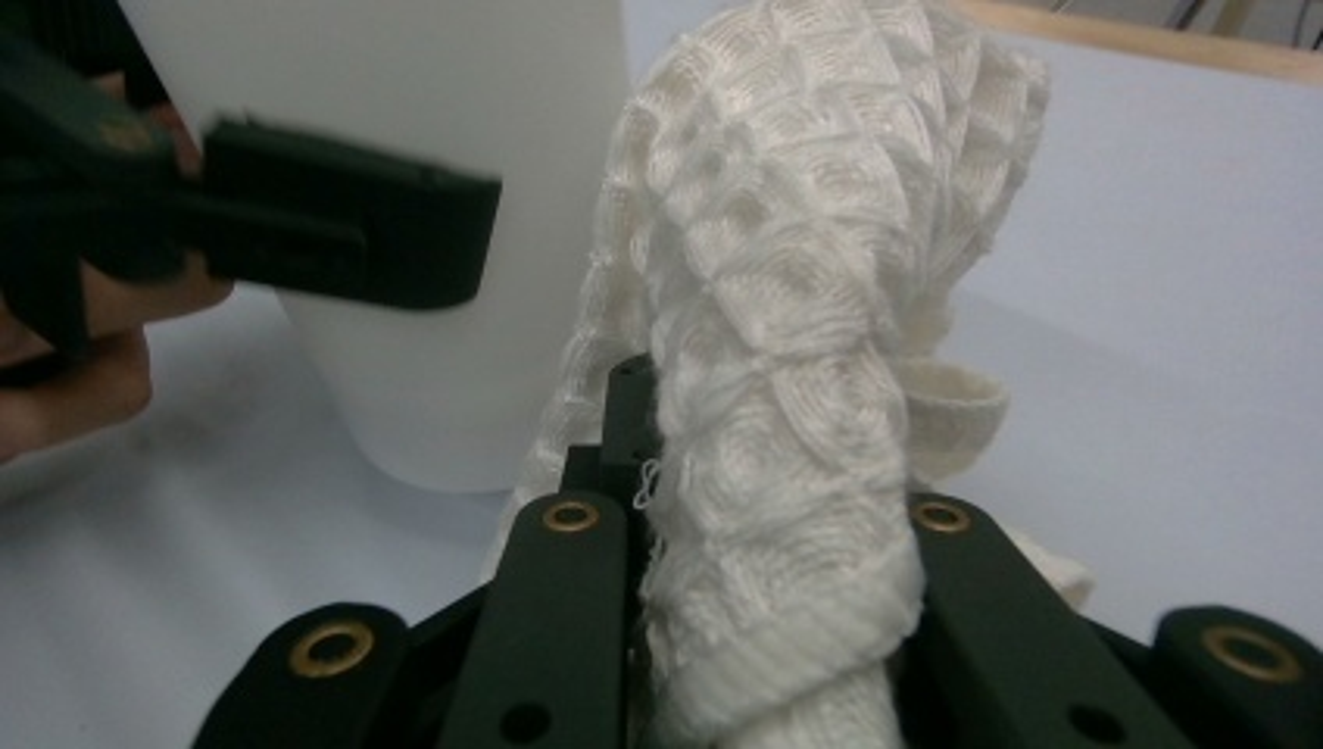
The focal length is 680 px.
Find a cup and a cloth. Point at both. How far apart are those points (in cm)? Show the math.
Cup: pixel (422, 141), depth ≈ 11.0 cm
Cloth: pixel (797, 313), depth ≈ 6.6 cm
Difference across the image ≈ 6.1 cm
Depth difference = 11.0 - 6.6 = 4.4 cm
Distance = √(difference across the image² + depth difference²) = √(6.1² + 4.4²) = 7.5 cm
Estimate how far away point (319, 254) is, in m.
0.105
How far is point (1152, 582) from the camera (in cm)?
14.9
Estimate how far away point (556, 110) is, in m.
0.119
